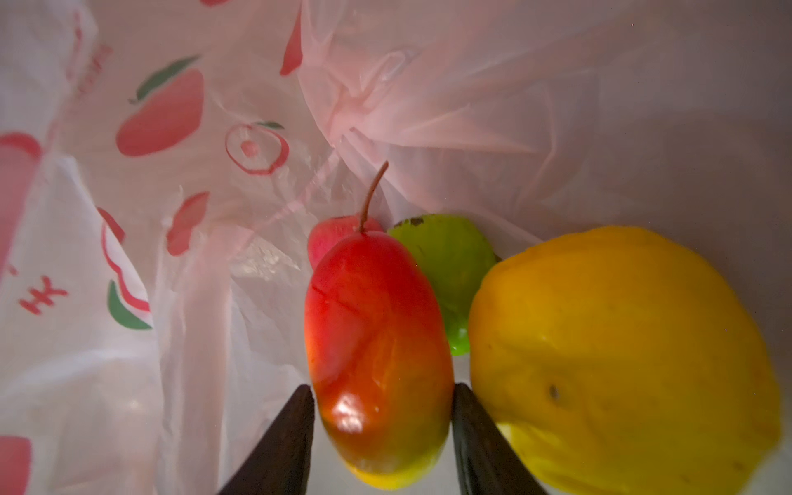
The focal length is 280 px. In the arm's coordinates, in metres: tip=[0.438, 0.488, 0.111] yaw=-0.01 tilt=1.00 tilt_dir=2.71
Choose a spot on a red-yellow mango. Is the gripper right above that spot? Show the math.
Red-yellow mango: at (376, 334)
Where the gripper would land: (383, 398)
Error right in the picture ≈ 0.011 m, after correcting for the viewing angle (in raw pixels, the point is left of the landing spot)
Error up in the picture ≈ 0.027 m
Picture right, in the arm's axes = (cos(yaw), sin(yaw)) = (cos(-0.01), sin(-0.01)) = (1.000, -0.010)
Picture up, in the arm's axes = (-sin(yaw), cos(yaw)) = (0.010, 1.000)
Move = error right · picture right + error up · picture up = 0.011 · (1.000, -0.010) + 0.027 · (0.010, 1.000) = (0.011, 0.027) m
Target = tip + move = (0.438, 0.488) + (0.011, 0.027) = (0.449, 0.515) m
Distance to move = √(0.011² + 0.027²) = 0.029 m
Lined up (within 0.02 m)? 0.029 ≥ 0.02, so no
